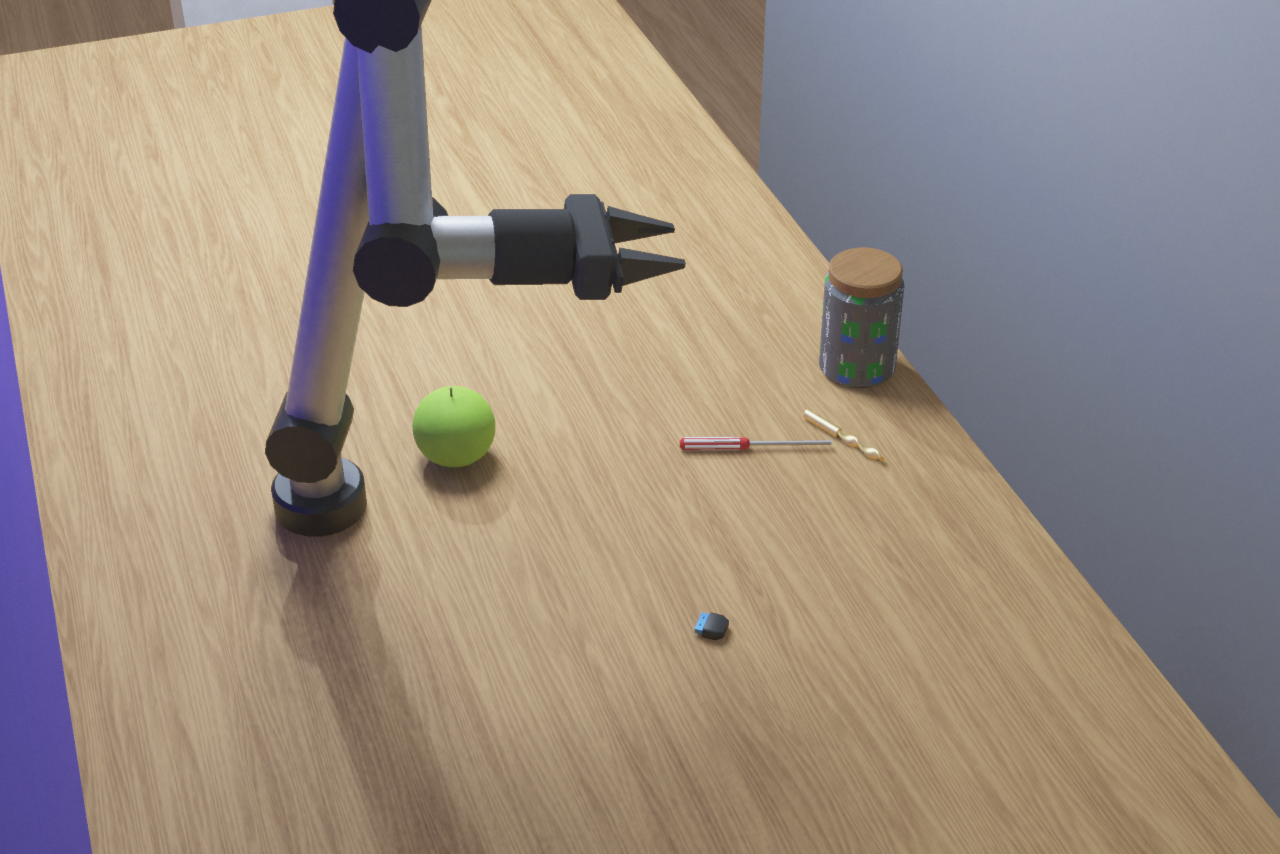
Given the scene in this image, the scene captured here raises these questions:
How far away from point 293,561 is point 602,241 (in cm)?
44.7

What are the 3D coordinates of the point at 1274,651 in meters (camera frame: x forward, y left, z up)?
(1.908, -0.663, -0.234)

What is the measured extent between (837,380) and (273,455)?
0.584 metres

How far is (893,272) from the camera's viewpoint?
1.816m

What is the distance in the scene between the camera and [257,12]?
2869 millimetres

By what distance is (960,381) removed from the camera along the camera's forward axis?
97.55 inches

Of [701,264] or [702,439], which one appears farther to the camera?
[701,264]

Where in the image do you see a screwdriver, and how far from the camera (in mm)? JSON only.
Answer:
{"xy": [734, 443], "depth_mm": 1789}

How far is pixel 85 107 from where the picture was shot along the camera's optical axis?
2.353 m

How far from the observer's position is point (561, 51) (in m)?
2.475

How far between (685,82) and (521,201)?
187.6 centimetres

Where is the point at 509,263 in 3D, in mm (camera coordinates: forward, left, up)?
(1450, 104, 130)

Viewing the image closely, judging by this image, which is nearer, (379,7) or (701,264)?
(379,7)

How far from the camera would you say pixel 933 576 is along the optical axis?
1654 millimetres

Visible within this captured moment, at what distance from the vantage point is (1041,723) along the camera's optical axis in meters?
1.513

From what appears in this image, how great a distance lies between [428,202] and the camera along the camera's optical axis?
1.437 metres

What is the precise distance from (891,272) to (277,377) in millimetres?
639

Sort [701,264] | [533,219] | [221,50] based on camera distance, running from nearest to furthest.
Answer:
[533,219] < [701,264] < [221,50]
